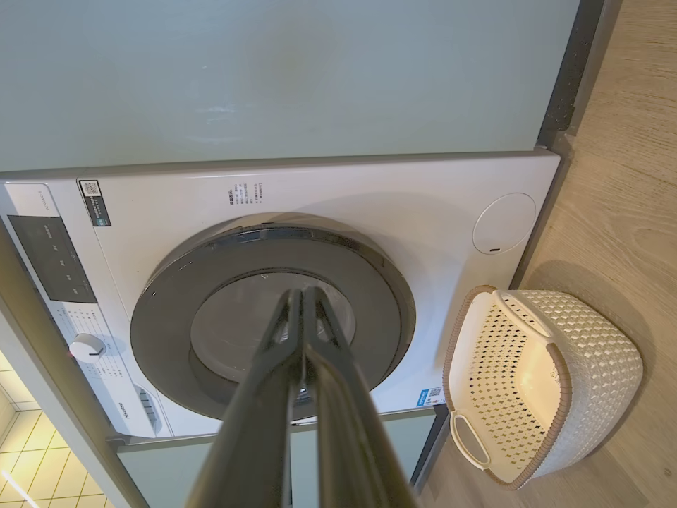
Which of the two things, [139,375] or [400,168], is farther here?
[139,375]

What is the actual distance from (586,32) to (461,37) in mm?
192

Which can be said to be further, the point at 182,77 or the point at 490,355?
the point at 490,355

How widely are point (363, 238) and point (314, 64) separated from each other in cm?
25.7

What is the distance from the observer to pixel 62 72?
1.144ft

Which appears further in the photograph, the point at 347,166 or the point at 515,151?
the point at 515,151

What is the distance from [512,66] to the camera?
1.533 ft

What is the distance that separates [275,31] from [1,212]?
423 mm

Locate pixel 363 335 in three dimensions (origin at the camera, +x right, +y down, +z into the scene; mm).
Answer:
(44, 146, 621)

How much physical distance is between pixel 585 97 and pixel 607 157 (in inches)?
3.93

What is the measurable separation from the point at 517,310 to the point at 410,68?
0.361 meters

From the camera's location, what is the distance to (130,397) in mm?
637

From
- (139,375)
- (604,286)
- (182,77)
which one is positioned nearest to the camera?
(182,77)

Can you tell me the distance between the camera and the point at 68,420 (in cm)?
59.4

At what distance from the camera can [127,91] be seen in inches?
14.80

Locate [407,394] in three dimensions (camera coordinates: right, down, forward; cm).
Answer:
(15.7, 32.3, 80.8)

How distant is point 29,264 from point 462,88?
2.152ft

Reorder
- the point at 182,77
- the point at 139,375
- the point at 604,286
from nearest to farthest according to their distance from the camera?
the point at 182,77
the point at 604,286
the point at 139,375

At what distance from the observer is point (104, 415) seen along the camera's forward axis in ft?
2.245

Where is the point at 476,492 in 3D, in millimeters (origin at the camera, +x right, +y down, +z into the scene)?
(350, 606, 892)

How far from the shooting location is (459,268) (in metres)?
0.635

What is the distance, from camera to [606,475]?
1.754 ft

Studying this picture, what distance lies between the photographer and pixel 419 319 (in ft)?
2.238
